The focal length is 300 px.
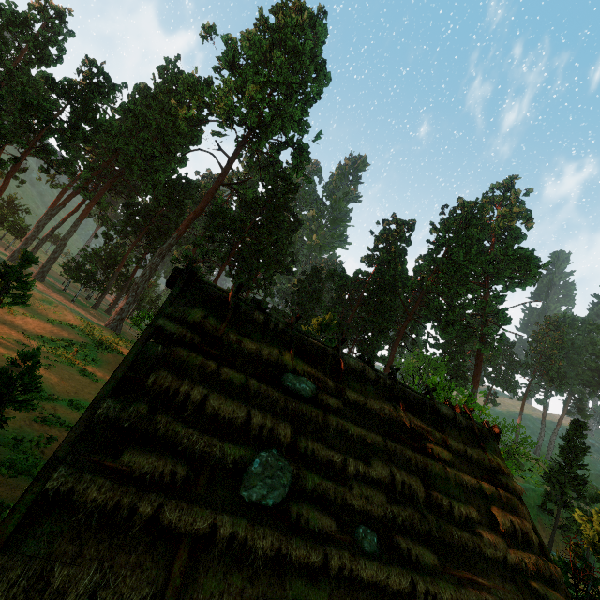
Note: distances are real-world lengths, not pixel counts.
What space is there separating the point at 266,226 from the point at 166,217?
1665 centimetres

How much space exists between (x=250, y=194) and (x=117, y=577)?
140 ft

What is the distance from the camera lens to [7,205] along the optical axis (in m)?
53.6

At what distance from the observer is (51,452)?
12.0 metres

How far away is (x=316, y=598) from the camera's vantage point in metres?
4.70

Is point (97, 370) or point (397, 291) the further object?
point (397, 291)

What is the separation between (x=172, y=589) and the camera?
3.81 metres

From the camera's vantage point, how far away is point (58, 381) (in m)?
18.8

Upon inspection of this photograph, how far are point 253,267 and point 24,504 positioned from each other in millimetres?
35913

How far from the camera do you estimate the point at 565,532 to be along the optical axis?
120 feet

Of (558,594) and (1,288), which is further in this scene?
(1,288)

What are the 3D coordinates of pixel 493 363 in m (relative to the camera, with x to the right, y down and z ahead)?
(41.50, 13.57, 64.31)

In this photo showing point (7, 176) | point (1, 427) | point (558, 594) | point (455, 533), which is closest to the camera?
point (455, 533)

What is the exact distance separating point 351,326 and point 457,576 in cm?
4022

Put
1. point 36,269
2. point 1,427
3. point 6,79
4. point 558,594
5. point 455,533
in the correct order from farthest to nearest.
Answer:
point 36,269, point 6,79, point 1,427, point 558,594, point 455,533

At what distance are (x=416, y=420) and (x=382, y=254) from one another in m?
40.9

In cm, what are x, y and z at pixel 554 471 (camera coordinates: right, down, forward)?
(3190, 2144, 3759)

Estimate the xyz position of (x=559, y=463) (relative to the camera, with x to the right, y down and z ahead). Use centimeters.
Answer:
(3359, 2120, 3888)

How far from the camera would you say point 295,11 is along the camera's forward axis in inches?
1609

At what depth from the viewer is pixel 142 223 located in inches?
1741

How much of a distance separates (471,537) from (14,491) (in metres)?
13.0

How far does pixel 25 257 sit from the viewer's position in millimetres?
21938
